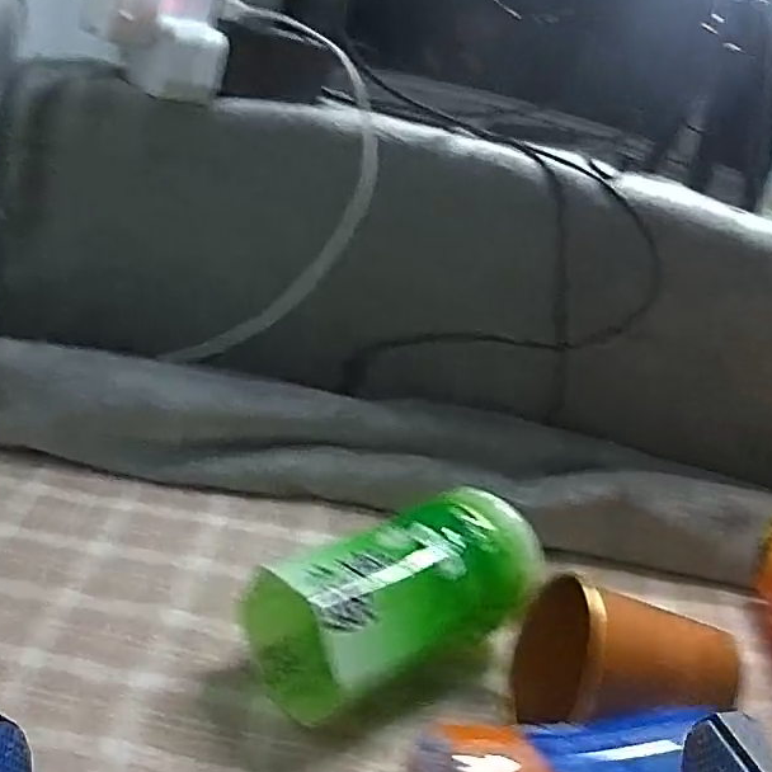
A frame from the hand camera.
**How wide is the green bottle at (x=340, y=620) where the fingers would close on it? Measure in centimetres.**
5.2 centimetres

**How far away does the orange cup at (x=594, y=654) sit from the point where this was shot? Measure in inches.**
10.2 inches

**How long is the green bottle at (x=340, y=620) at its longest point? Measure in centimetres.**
12.2 centimetres

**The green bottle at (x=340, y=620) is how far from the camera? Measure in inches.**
10.2 inches

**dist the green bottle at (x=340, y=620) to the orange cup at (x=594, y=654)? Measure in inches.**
3.5 inches

